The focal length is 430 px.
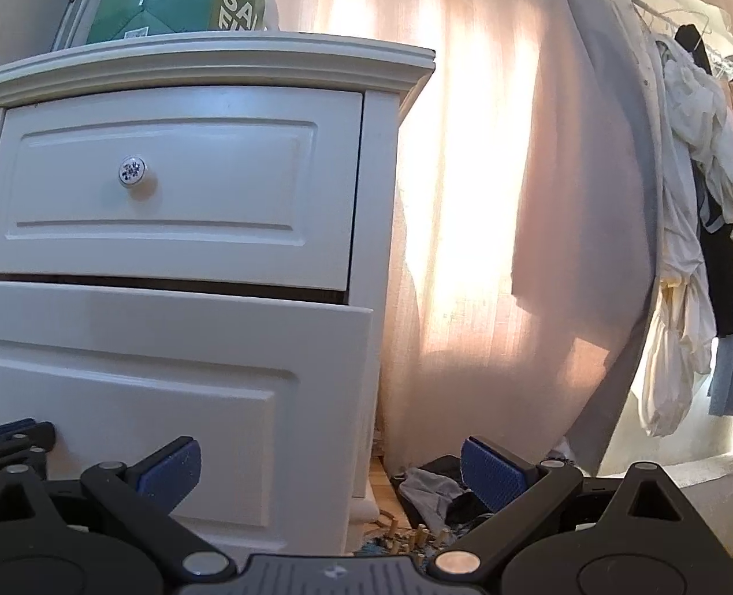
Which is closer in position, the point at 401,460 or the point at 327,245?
the point at 327,245

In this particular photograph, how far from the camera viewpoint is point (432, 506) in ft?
2.143

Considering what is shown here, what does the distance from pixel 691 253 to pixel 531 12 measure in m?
0.731

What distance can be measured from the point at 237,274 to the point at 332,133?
0.510 feet

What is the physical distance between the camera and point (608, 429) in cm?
90.3

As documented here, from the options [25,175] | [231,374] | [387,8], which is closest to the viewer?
[231,374]

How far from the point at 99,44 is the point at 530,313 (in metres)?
0.911

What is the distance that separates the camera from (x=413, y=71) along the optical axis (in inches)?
14.16

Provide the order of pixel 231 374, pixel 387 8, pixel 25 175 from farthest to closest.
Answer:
pixel 387 8 > pixel 25 175 > pixel 231 374

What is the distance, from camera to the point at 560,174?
2.898ft

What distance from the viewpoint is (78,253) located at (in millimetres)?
344

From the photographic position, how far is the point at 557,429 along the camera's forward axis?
2.947 feet

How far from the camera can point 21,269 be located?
33.4 centimetres

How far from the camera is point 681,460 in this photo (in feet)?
3.808

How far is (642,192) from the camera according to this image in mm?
810

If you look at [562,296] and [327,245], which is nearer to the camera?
[327,245]

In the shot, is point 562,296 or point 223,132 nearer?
point 223,132

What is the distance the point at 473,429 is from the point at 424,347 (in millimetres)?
223

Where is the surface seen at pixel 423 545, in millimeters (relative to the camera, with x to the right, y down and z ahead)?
(75, 301, 461)

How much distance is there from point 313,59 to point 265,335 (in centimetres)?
27.3

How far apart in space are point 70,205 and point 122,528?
398 mm

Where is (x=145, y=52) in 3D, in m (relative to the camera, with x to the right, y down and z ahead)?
(-0.200, -0.239, 0.317)

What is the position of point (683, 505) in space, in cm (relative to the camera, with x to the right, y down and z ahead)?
(6.8, 4.1, 6.4)
